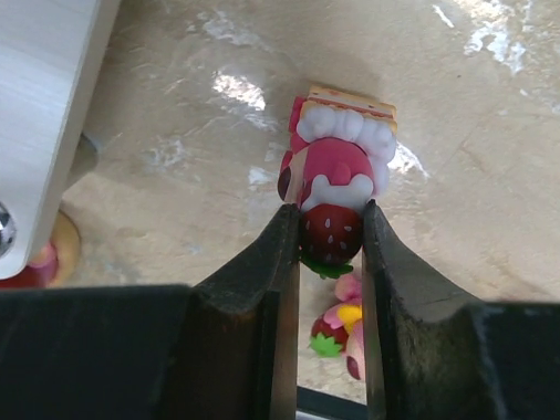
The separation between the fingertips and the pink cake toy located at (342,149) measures 22 millimetres.
